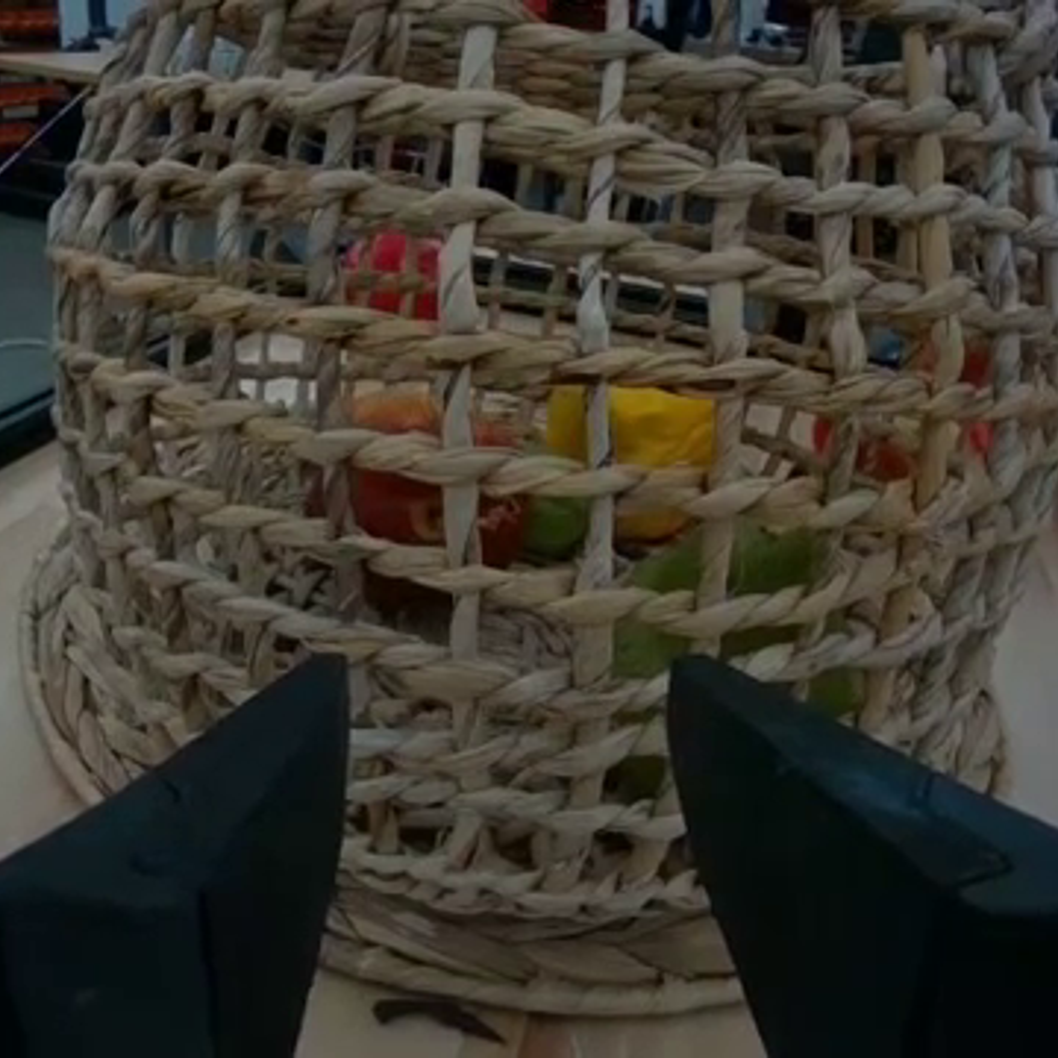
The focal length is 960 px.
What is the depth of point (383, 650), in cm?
20.5
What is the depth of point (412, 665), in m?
0.204
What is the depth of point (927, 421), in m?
0.199
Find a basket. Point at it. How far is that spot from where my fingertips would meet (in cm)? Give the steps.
Where the fingertips would meet: at (524, 703), depth ≈ 11.0 cm
Basket: at (733, 342), depth ≈ 18.2 cm
Ahead = object depth − fingertip depth = 18.2 − 11.0 = 7.2 cm
Right of the fingertips ≈ 4.7 cm
Down from the fingertips ≈ -5.6 cm
Distance = √(ahead² + right² + down²) = √(7.2² + 4.7² + (-5.6)²) = 10.3 cm
